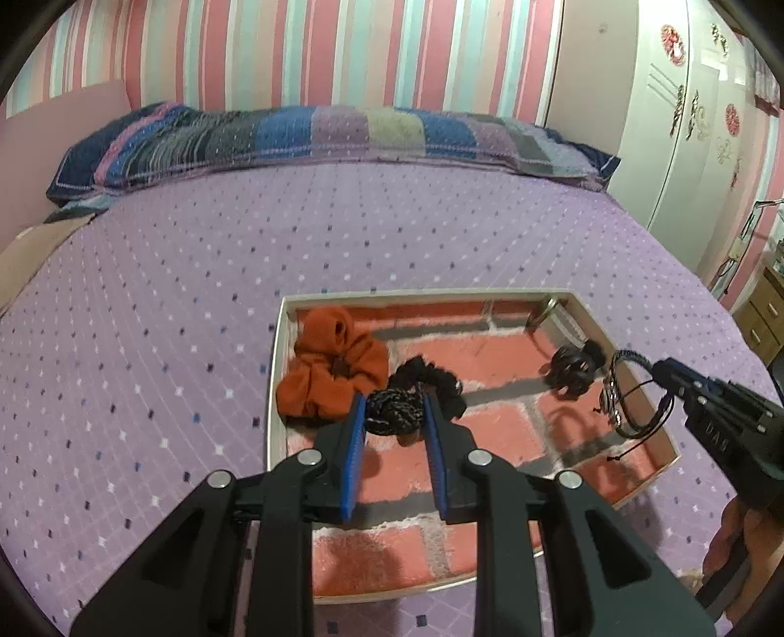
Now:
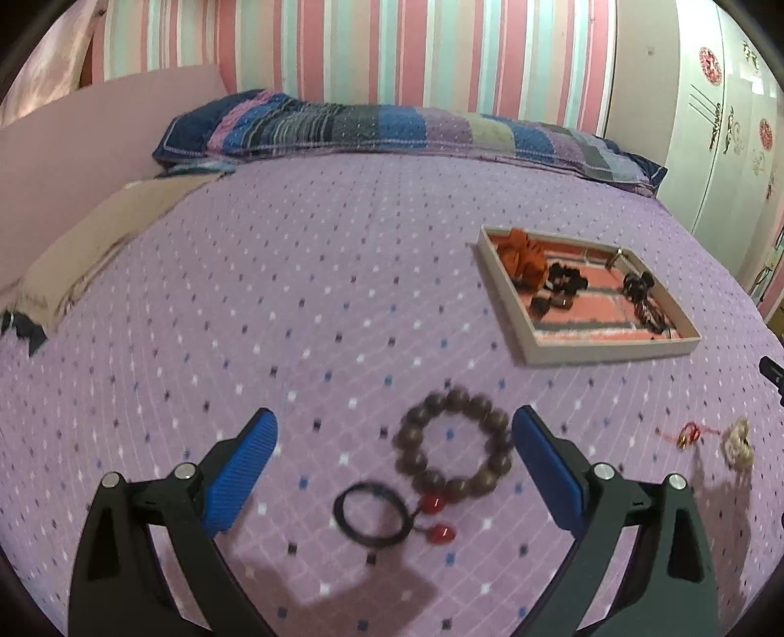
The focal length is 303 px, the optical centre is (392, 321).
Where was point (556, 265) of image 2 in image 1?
[412, 363]
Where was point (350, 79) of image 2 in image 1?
[252, 82]
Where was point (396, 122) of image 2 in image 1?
[277, 128]
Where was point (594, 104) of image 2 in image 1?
[534, 88]
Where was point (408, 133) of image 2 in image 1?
[289, 139]
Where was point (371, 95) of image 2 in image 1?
[275, 98]
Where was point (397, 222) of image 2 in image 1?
[198, 291]
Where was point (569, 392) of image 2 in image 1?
out of view
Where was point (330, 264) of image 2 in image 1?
[102, 378]
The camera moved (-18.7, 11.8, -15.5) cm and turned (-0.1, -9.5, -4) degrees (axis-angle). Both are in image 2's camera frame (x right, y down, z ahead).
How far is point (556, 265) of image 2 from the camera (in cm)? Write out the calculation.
Same point in image 1: (412, 363)
Lens distortion: too large to triangulate
Estimated depth: about 39.3 cm
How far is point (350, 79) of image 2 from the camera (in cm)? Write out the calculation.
Same point in image 1: (252, 82)
Lens distortion: too large to triangulate
Estimated depth: about 121.5 cm
